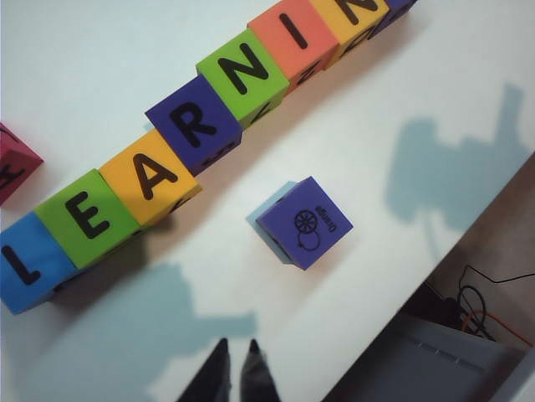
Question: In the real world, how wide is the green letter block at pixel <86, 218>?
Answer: roughly 4.9 cm

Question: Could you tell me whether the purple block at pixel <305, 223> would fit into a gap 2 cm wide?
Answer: nope

